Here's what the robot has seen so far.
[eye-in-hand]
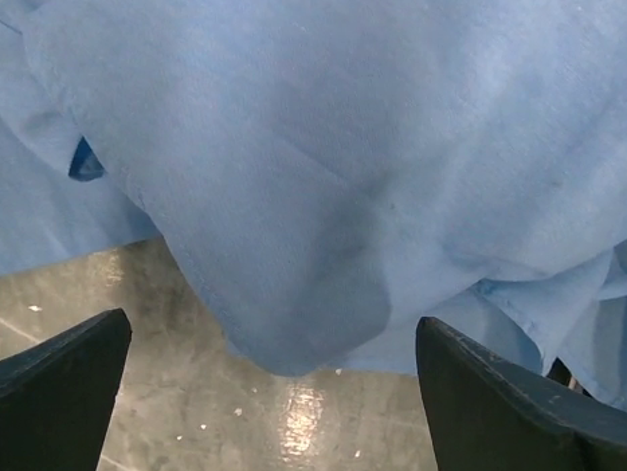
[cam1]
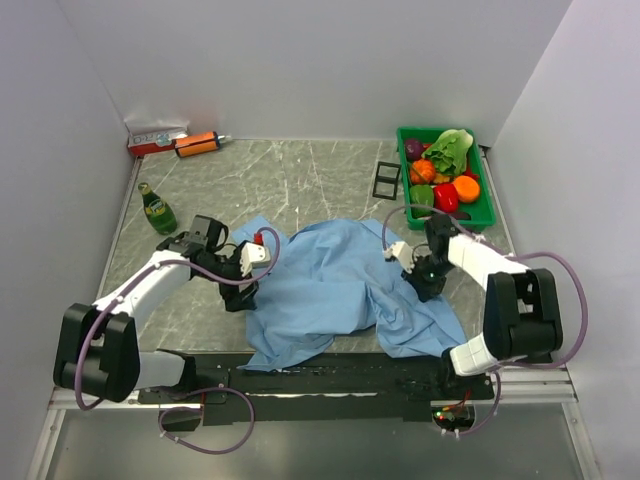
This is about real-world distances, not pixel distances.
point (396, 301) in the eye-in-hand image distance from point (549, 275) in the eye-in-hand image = 6.0 cm
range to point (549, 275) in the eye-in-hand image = 19.4 cm
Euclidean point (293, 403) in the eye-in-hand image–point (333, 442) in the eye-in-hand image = 2.5 cm
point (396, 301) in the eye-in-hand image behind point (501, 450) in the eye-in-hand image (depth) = 8.9 cm
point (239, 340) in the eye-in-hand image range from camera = 16.9 cm
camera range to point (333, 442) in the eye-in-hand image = 21.8 cm
